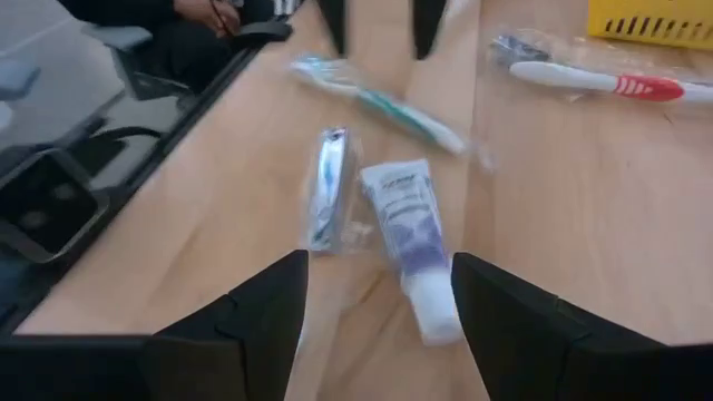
Sideways adjustment for the tube located at (409, 232)?
1.2 cm to the right
Tell me the distance between the camera and the tube located at (409, 232).
A) 79.6 cm B) 15.0 cm C) 45.6 cm D) 26.2 cm
B) 15.0 cm
